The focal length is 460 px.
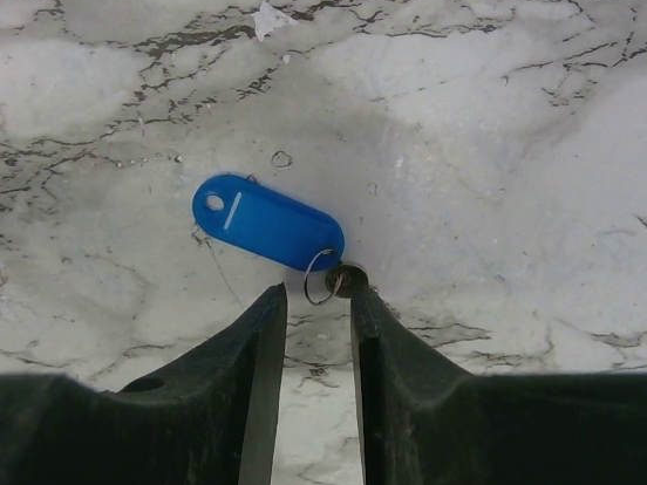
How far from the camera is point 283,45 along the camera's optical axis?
0.396ft

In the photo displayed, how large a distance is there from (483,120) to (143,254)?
0.373 ft

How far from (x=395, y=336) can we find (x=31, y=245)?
0.400ft

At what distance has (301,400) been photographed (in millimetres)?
187

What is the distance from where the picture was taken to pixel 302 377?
0.595 ft

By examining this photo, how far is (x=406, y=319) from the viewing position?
0.547 ft

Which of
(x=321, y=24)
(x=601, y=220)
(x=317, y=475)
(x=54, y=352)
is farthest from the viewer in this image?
(x=317, y=475)

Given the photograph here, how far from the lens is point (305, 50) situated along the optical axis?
121mm

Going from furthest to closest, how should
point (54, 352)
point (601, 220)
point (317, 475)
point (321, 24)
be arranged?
point (317, 475) → point (54, 352) → point (601, 220) → point (321, 24)

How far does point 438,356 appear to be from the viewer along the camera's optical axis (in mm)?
90

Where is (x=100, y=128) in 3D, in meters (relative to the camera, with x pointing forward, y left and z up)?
(0.131, 0.063, 0.032)

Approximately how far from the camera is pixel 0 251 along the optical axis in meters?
0.151

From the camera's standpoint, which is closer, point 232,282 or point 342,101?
point 342,101

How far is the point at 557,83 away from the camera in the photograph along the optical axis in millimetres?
126

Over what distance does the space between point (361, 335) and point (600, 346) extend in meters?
0.124

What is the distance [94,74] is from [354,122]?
0.234 ft

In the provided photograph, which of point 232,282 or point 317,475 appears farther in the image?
point 317,475

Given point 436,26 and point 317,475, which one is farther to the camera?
point 317,475

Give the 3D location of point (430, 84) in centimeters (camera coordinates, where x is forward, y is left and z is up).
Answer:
(12.6, -3.0, 4.3)

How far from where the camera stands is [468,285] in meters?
0.160

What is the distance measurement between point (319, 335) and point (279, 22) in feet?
0.345

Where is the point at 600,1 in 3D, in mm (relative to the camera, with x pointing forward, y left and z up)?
(115, -72, 62)

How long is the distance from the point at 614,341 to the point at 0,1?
22.4cm
